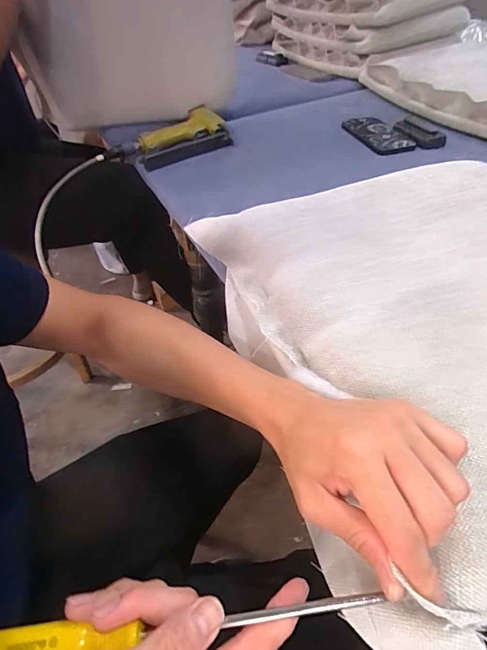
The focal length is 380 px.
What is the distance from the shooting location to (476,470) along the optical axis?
0.243 metres

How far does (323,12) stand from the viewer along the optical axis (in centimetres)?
96.0

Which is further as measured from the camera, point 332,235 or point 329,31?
point 329,31

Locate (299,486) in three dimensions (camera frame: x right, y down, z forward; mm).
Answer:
(36, 103, 244)

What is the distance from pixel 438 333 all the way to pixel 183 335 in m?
0.232

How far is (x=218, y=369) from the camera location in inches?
13.31

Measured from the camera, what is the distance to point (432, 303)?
0.347 meters

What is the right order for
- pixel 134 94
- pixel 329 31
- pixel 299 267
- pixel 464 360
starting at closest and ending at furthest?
1. pixel 464 360
2. pixel 299 267
3. pixel 134 94
4. pixel 329 31

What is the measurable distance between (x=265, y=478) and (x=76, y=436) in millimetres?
629

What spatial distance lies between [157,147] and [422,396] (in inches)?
26.57

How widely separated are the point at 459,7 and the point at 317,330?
3.585 feet

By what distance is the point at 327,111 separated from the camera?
2.916 feet

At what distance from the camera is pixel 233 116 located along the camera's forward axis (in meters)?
0.884

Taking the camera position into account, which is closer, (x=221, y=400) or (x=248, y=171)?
(x=221, y=400)

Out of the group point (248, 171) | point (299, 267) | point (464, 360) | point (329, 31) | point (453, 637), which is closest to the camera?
point (453, 637)

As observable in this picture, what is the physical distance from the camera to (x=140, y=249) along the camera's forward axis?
0.834m

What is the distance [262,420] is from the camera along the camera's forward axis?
296 mm

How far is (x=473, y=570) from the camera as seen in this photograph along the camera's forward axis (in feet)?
0.692

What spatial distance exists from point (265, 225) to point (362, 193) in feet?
0.450

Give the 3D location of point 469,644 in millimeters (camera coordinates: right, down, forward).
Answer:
(120, 170, 204)

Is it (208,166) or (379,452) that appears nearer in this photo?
(379,452)

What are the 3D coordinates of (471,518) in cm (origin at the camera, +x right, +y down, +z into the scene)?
(13.3, 11.2, 22.3)

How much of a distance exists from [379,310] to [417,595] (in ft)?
0.717
